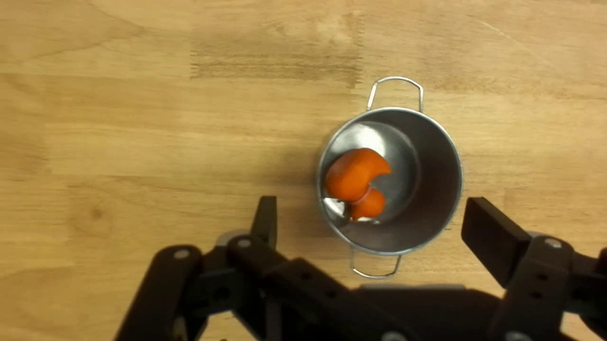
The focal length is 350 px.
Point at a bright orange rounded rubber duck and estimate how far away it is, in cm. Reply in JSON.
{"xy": [361, 164], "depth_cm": 23.9}
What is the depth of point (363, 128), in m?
0.272
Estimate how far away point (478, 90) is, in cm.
28.6
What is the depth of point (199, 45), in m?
0.270
